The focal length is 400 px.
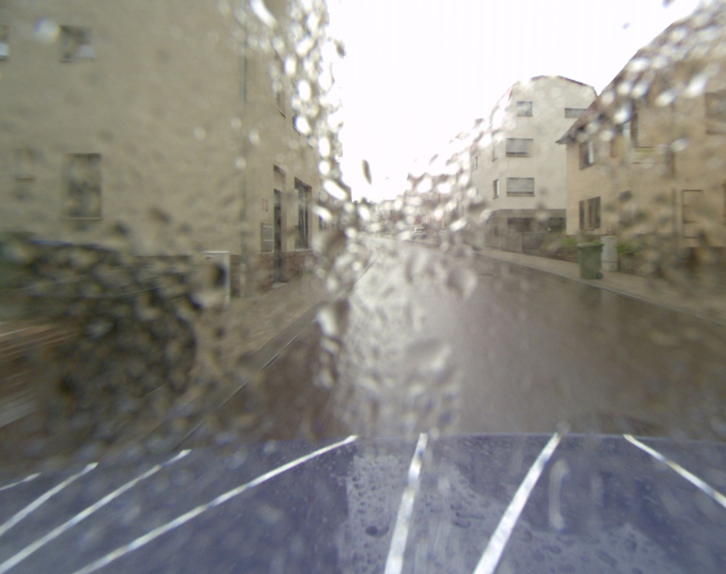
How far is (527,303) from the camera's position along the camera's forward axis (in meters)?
8.51

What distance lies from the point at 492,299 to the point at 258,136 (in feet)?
21.8

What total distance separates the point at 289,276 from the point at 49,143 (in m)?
6.06

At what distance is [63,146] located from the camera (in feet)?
31.1

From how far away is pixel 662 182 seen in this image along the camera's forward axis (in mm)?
10624

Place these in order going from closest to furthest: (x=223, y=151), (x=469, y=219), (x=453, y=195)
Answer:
(x=223, y=151) < (x=469, y=219) < (x=453, y=195)

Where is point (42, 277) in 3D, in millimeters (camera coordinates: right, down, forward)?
(-5504, -241, 8003)

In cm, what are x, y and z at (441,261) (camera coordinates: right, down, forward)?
(393, -123, 1907)

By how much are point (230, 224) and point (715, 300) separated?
35.4 ft

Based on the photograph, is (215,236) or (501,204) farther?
(501,204)

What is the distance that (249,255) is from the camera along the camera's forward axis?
9340 mm

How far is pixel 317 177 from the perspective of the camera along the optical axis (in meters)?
15.6

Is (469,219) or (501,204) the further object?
(469,219)

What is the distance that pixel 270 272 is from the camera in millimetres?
10433

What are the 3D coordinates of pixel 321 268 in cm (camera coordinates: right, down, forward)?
(-152, -80, 1650)

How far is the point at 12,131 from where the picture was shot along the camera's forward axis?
31.4 feet

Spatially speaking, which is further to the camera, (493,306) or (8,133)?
(8,133)

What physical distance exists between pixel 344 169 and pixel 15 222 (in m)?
39.2

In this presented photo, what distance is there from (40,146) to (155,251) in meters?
3.34

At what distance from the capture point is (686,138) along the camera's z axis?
977 centimetres

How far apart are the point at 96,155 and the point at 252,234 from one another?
12.3 ft

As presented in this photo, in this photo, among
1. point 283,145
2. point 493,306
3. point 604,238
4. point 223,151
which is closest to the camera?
point 493,306

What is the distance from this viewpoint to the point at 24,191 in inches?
381
